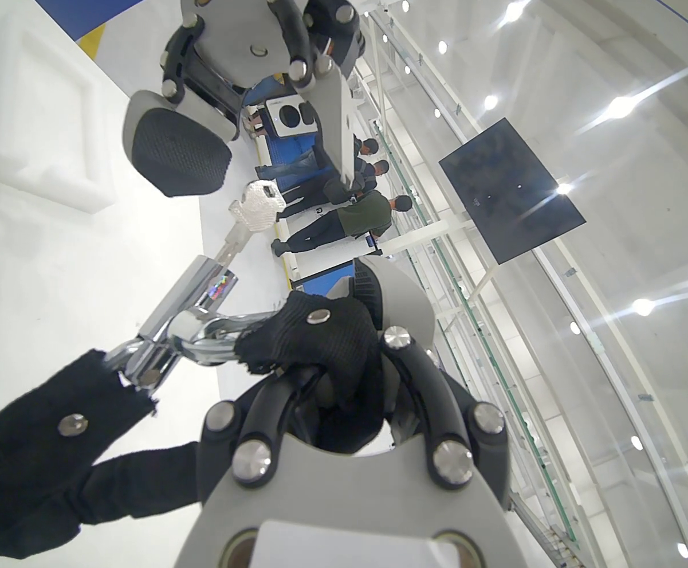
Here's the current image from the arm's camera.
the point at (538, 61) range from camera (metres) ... 2.82
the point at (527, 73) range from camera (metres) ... 3.02
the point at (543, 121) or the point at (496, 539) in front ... point at (496, 539)
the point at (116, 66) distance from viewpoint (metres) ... 1.55
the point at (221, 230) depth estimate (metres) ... 2.30
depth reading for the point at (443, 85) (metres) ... 4.09
